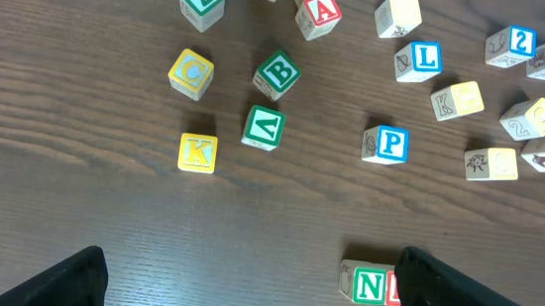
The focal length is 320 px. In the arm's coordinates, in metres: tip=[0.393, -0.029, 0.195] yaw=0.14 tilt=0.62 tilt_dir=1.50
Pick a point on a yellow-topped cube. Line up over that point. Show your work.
Yellow-topped cube: pixel (199, 146)
Where the gripper would land: (214, 220)
Gap right in the picture ≈ -0.015 m
Gap up in the picture ≈ 0.064 m
Picture right, in the arm's axes = (cos(yaw), sin(yaw)) = (cos(0.14), sin(0.14)) = (0.990, 0.140)
Picture up, in the arm's axes = (-sin(yaw), cos(yaw)) = (-0.140, 0.990)
Move = gap right * picture right + gap up * picture up = -0.015 * (0.990, 0.140) + 0.064 * (-0.140, 0.990) = (-0.024, 0.061) m
Target = tip + move = (0.393, -0.029) + (-0.024, 0.061) = (0.369, 0.032) m
Distance to move = sqrt((-0.024)^2 + 0.061^2) = 0.066 m
Already lined up (within 0.02 m)? 0.066 >= 0.02, so no
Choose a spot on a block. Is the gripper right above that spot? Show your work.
Block: pixel (511, 44)
Where the gripper would land: (214, 220)
Gap right in the picture ≈ 0.292 m
Gap up in the picture ≈ 0.176 m
Picture right, in the arm's axes = (cos(yaw), sin(yaw)) = (cos(0.14), sin(0.14)) = (0.990, 0.140)
Picture up, in the arm's axes = (-sin(yaw), cos(yaw)) = (-0.140, 0.990)
Move = gap right * picture right + gap up * picture up = 0.292 * (0.990, 0.140) + 0.176 * (-0.140, 0.990) = (0.264, 0.215) m
Target = tip + move = (0.393, -0.029) + (0.264, 0.215) = (0.657, 0.186) m
Distance to move = sqrt(0.264^2 + 0.215^2) = 0.340 m
Lined up (within 0.02 m)? 0.340 >= 0.02, so no
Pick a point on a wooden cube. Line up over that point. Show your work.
Wooden cube: pixel (397, 13)
Where the gripper would land: (214, 220)
Gap right in the picture ≈ 0.169 m
Gap up in the picture ≈ 0.197 m
Picture right, in the arm's axes = (cos(yaw), sin(yaw)) = (cos(0.14), sin(0.14)) = (0.990, 0.140)
Picture up, in the arm's axes = (-sin(yaw), cos(yaw)) = (-0.140, 0.990)
Move = gap right * picture right + gap up * picture up = 0.169 * (0.990, 0.140) + 0.197 * (-0.140, 0.990) = (0.140, 0.219) m
Target = tip + move = (0.393, -0.029) + (0.140, 0.219) = (0.533, 0.190) m
Distance to move = sqrt(0.140^2 + 0.219^2) = 0.260 m
Already lined up (within 0.02 m)? 0.260 >= 0.02, so no
